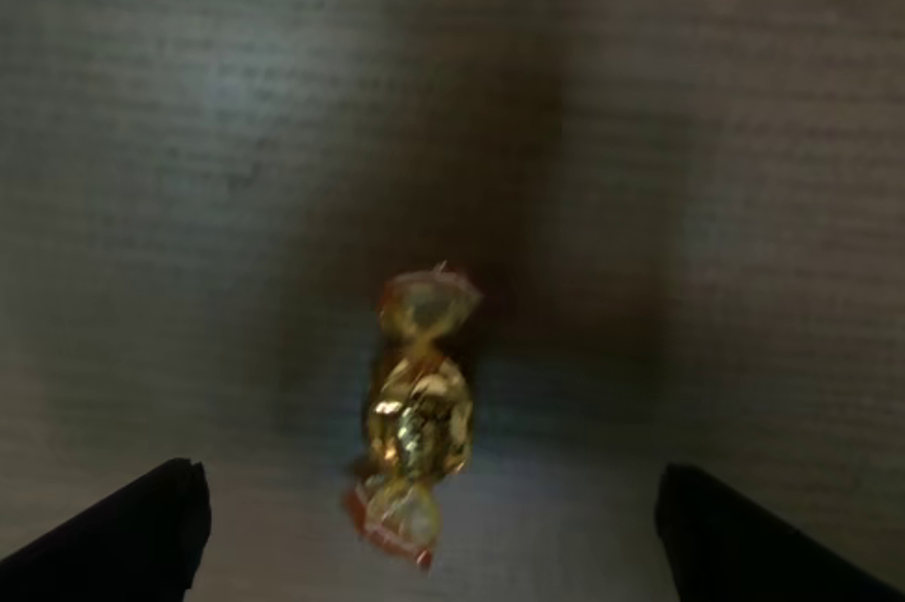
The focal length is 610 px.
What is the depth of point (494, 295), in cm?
11.4
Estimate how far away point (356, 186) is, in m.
0.11
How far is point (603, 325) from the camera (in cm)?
11.5
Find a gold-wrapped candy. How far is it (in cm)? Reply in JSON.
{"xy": [420, 395], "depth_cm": 10.7}
